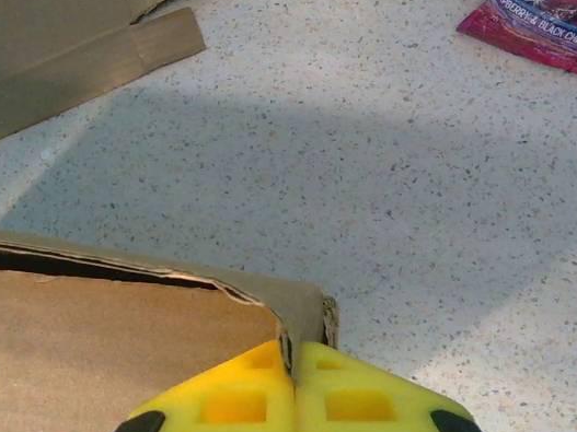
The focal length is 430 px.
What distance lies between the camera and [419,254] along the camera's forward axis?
0.877 ft

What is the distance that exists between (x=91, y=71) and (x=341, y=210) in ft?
0.72

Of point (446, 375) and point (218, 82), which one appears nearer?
point (446, 375)

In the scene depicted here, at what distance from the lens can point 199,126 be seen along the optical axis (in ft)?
1.01

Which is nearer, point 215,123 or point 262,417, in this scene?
point 262,417

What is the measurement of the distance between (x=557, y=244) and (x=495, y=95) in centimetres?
10.7

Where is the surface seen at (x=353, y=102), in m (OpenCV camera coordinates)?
(0.046, -0.080, 0.300)

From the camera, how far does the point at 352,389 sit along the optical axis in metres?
0.07

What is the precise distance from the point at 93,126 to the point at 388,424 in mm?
319

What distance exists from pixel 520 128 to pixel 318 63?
0.15m

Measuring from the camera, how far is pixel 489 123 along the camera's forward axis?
0.28 meters

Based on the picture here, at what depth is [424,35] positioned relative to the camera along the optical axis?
0.31 meters

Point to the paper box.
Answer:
(103, 346)

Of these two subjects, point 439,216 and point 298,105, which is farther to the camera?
point 298,105

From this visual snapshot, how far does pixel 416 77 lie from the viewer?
0.985ft

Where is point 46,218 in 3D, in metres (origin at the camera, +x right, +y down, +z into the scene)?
(-0.172, 0.002, 0.303)

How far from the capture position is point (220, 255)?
11.07 inches

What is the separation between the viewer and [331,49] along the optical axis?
31.4 cm
